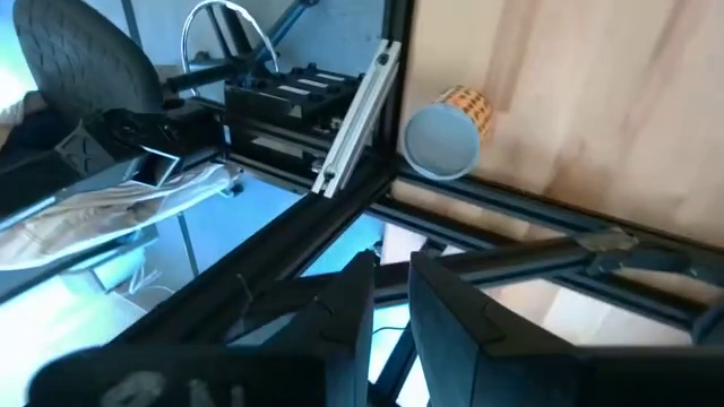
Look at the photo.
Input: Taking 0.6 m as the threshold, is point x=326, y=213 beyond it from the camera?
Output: no
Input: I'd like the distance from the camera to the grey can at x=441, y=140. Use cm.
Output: 30.2 cm
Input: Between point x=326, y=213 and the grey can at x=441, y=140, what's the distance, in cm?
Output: 11.1 cm
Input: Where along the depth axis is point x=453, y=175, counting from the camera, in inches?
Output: 11.9 in
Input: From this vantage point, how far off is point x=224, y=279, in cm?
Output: 21.4 cm
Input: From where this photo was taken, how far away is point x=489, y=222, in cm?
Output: 36.5 cm
